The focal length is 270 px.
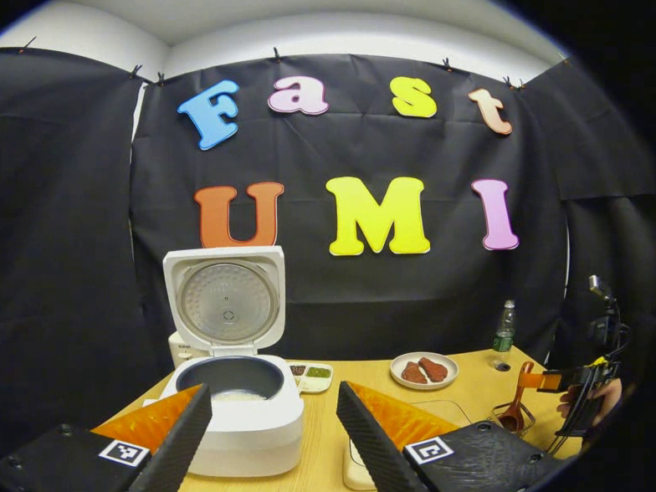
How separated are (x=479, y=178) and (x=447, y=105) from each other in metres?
0.37

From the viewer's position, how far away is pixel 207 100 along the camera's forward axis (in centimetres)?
86.1

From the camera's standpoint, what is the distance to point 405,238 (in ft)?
2.84

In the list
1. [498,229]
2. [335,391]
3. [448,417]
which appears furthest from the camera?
[498,229]

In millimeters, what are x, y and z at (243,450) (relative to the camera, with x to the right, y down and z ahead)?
(-91, 285, 225)

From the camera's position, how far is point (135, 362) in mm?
687

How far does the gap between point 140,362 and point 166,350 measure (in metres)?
0.13

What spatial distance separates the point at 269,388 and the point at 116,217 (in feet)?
2.68

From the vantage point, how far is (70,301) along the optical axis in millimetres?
508

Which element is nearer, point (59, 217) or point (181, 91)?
point (59, 217)

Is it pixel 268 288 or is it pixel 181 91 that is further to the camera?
pixel 181 91

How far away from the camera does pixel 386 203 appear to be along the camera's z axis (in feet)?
2.86

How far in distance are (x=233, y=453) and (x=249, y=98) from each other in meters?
1.18

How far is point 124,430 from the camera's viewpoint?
0.184ft

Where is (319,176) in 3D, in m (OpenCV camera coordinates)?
(-0.023, -0.267, 0.884)

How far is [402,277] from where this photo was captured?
33.78 inches

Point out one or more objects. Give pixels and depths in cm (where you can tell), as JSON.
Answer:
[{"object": "white rice cooker", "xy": [240, 427], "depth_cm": 22.6}, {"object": "spoon", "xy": [512, 406]}]

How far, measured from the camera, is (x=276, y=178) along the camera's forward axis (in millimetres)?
882
